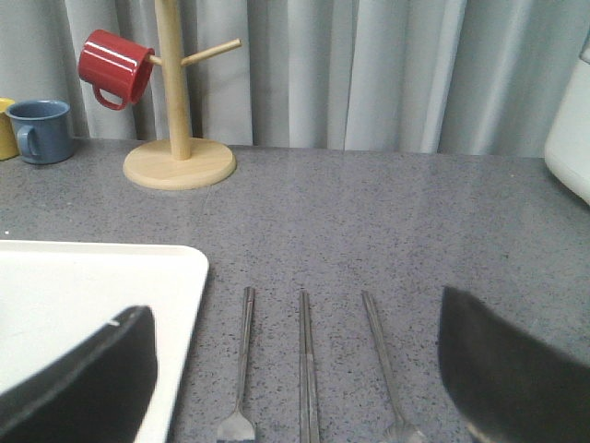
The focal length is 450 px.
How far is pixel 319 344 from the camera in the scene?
14.24 inches

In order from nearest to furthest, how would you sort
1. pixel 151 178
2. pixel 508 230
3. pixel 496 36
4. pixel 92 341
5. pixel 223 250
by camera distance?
pixel 92 341 → pixel 223 250 → pixel 508 230 → pixel 151 178 → pixel 496 36

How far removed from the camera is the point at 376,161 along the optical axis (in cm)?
67.1

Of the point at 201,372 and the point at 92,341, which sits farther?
the point at 201,372

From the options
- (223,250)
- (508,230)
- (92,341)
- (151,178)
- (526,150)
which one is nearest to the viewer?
(92,341)

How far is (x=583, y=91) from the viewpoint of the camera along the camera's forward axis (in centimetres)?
54.8

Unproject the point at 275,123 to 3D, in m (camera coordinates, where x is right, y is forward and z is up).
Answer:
(-0.027, 0.708, 0.137)

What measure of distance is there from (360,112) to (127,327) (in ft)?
2.04

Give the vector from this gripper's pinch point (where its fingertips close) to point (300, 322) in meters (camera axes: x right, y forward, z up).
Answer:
(0.004, 0.263, -0.061)

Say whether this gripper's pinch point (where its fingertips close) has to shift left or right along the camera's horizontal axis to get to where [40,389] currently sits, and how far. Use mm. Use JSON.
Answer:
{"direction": "left", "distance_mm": 45}

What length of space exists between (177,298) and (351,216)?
8.96 inches

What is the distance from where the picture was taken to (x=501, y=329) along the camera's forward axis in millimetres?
93

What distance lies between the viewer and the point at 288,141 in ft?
2.34

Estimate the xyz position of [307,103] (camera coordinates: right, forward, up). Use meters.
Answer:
(0.023, 0.678, 0.160)

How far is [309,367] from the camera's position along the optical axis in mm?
341

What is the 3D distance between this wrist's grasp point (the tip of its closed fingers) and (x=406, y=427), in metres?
0.23

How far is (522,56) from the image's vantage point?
0.64 meters

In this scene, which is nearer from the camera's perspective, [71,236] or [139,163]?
[71,236]

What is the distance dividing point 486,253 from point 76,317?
1.304ft

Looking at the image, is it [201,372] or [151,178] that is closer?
[201,372]

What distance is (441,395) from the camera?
0.33 metres

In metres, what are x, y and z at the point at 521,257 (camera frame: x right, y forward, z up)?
(0.238, 0.475, -0.049)

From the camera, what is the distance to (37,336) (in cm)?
35.4

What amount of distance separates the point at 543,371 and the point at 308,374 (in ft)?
0.90

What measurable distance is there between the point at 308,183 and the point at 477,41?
0.32 meters

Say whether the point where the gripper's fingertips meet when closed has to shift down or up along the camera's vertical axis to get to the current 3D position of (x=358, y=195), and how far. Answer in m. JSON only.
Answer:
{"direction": "up", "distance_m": 0.052}

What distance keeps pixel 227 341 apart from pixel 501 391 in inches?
11.67
